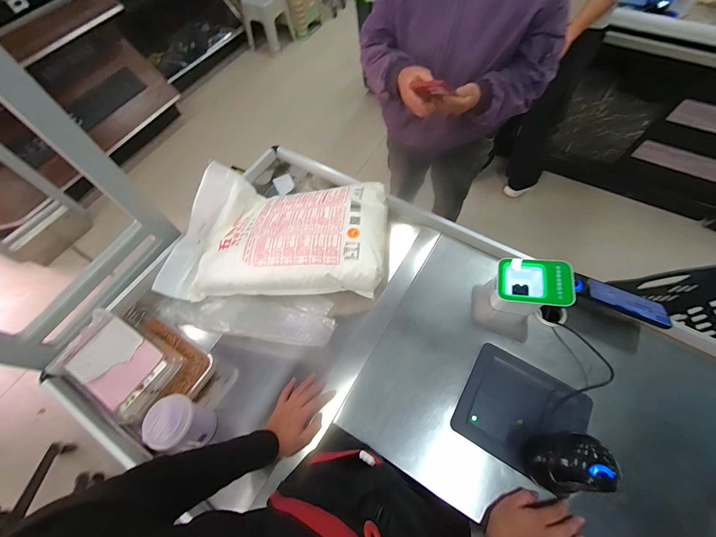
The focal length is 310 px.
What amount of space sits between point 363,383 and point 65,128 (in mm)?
779

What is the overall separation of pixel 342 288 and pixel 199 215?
43.0 cm

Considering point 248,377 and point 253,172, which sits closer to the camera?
point 248,377

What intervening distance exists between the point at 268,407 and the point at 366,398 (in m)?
0.206

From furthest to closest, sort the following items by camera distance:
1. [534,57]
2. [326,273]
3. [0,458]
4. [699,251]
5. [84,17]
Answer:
[84,17] > [699,251] > [0,458] > [534,57] > [326,273]

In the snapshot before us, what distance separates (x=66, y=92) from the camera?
1.825 metres

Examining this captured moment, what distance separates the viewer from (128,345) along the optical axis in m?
0.670

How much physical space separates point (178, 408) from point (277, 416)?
182 millimetres

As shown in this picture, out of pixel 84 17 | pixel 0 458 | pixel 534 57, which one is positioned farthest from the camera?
pixel 84 17

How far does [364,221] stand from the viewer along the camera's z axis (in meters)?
0.750

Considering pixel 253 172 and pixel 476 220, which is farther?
pixel 476 220

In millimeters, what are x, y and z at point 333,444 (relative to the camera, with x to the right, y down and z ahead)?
(-47, 338, 592)

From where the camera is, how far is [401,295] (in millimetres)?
731

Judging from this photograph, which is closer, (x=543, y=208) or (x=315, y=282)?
(x=315, y=282)

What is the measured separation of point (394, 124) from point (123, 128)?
202.0cm

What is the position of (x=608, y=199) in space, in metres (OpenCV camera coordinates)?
(1.331, -0.368, 1.633)

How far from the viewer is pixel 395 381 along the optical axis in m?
0.651

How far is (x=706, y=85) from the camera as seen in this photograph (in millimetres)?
1340

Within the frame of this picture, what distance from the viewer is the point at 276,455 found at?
56.6 cm

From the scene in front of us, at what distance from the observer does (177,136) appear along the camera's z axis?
231.7cm

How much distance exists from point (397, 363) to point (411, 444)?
0.502ft

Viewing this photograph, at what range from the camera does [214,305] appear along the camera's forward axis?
80.9 centimetres

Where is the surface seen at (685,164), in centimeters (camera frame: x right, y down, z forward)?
(174.9, -55.2, 163.9)
